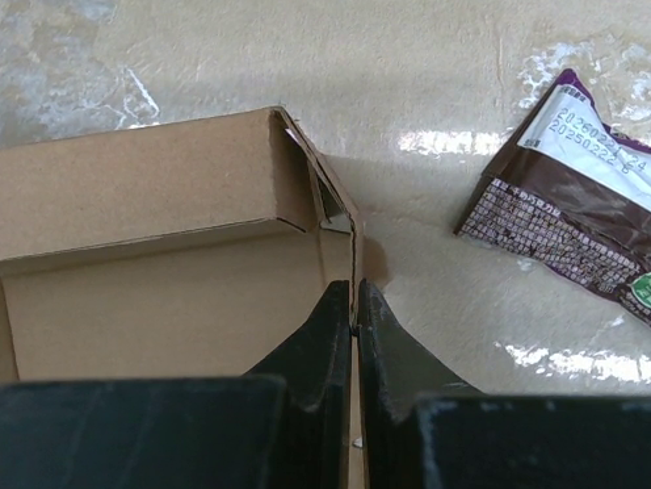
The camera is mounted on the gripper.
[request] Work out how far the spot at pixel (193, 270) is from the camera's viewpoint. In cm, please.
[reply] 20.2 centimeters
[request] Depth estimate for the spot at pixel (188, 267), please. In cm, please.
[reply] 20.2 centimeters
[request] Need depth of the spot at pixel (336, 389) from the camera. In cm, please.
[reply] 7.6 centimeters
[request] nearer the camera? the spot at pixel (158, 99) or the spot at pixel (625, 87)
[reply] the spot at pixel (625, 87)
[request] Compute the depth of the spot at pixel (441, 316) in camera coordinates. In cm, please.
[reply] 18.0 centimeters
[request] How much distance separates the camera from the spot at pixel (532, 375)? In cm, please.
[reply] 17.4 centimeters
